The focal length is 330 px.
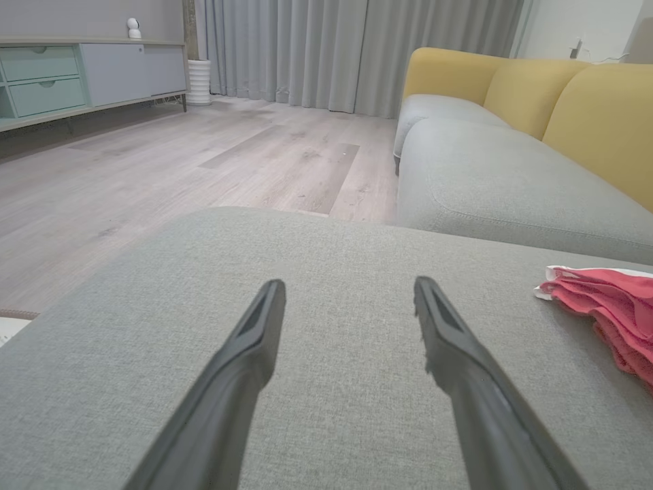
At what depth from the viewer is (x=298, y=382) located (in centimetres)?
22.8

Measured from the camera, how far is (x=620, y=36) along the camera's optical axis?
1467 millimetres

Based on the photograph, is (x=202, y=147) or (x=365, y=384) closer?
(x=365, y=384)

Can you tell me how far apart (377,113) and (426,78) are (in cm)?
106.8

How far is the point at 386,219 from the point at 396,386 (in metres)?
1.18

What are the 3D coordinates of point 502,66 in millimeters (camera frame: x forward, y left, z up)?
(2336, -1268, 1294)

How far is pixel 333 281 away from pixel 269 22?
12.855 feet

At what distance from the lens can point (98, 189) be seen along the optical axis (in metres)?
1.39

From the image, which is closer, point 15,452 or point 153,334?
point 15,452

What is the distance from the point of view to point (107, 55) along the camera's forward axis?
1983 mm

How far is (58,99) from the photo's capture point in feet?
5.77

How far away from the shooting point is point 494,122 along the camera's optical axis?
1672 millimetres

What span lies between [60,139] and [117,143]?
31.3 cm

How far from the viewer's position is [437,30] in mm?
3198

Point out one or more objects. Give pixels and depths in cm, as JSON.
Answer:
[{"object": "cabinet", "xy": [48, 74], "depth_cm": 168.6}]

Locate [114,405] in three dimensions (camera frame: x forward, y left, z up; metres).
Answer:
(0.213, 0.136, -0.103)

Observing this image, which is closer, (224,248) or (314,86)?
(224,248)

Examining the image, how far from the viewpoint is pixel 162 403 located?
0.21 metres
